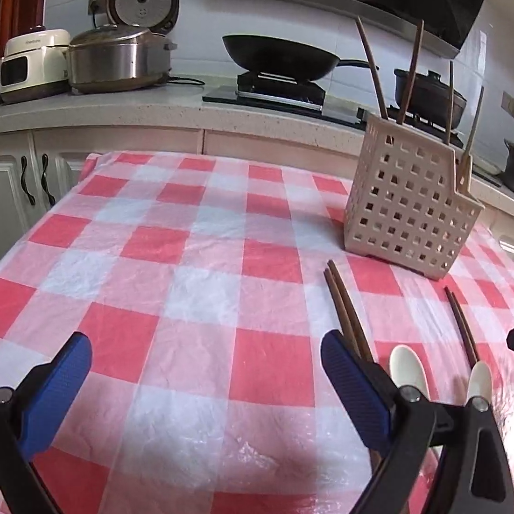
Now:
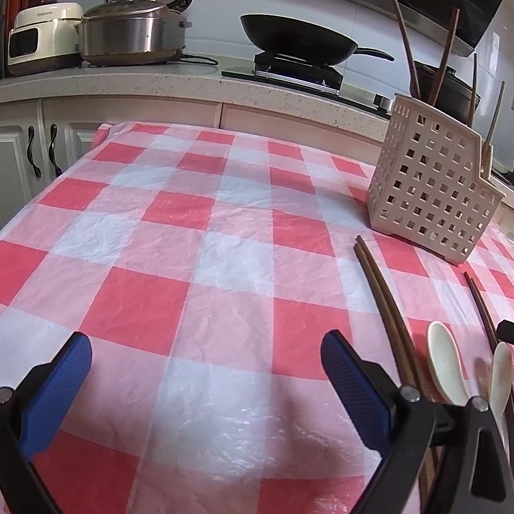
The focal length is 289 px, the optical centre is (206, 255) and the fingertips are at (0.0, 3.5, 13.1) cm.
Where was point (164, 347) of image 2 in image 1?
[134, 375]
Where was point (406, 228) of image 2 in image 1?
[381, 248]
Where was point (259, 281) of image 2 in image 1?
[224, 312]
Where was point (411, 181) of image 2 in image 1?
[383, 202]
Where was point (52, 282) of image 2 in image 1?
[40, 316]
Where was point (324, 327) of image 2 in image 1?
[284, 354]
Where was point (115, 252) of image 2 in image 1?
[94, 288]
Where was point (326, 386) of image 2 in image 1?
[281, 411]
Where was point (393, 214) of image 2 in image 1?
[366, 235]
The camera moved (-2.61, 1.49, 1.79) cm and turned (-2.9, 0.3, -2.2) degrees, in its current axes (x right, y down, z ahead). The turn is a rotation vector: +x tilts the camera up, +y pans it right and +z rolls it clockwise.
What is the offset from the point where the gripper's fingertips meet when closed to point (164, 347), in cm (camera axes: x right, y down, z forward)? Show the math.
Same point in image 1: (134, 375)
Lens distortion: too large to triangulate
Estimated depth ≈ 15.2 cm
Right of the camera ≈ -2.3 cm
Down from the camera ≈ 5.0 cm
Offset = (right, down, depth) - fingertips = (-2.3, 5.0, 15.2) - (0.0, 3.5, 13.1) = (-2.3, 1.5, 2.1) cm
If I closed now, would that point be between the fingertips? no
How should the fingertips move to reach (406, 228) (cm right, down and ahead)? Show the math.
Same point in image 1: (381, 248)
Lens distortion: too large to triangulate
Estimated depth ≈ 25.5 cm
Right of the camera ≈ 21.5 cm
Down from the camera ≈ -2.9 cm
Offset = (right, down, depth) - fingertips = (21.5, -2.9, 25.5) - (0.0, 3.5, 13.1) = (21.5, -6.4, 12.4) cm
If I closed now, would that point be between the fingertips? no
